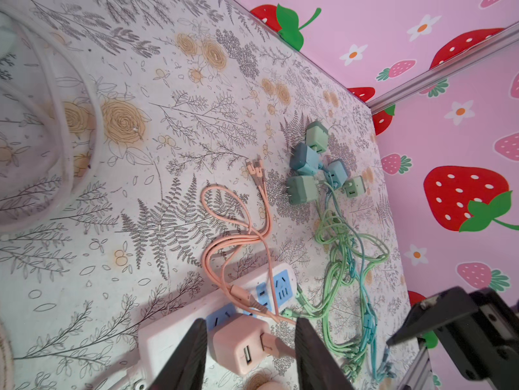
(1) Tell the distance of the fingers tips to the white power strip @ (x=161, y=336). Answer in cm. A rough figure will do. Tell me briefly.
Solution: About 12 centimeters from the white power strip @ (x=161, y=336).
(2) How big a vertical shift, in the gripper's frame, aims the gripper at the plug @ (x=234, y=342) (cm)? A rough figure will do. Tell me briefly.
Solution: Approximately 8 centimeters down.
(3) Does the TCP fall short of the plug @ (x=234, y=342) after 10 centimeters along its heading? (yes/no)
Solution: No
(4) Is the plug @ (x=234, y=342) right of the gripper or left of it? Tell me briefly.
Solution: I'm going with left.
